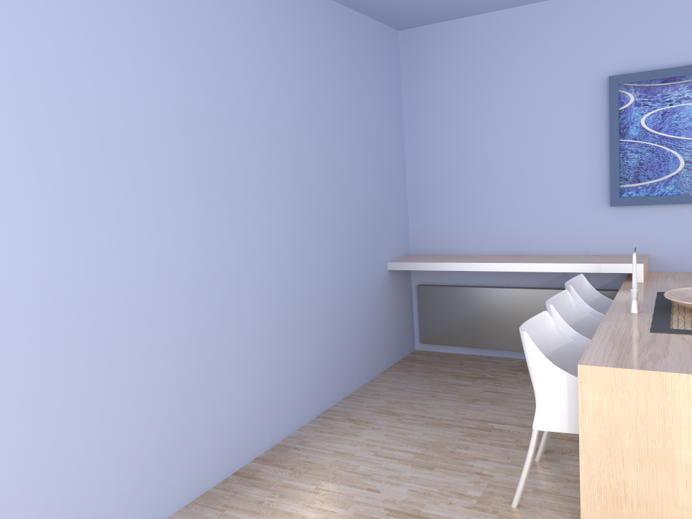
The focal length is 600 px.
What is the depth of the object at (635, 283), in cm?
305.9
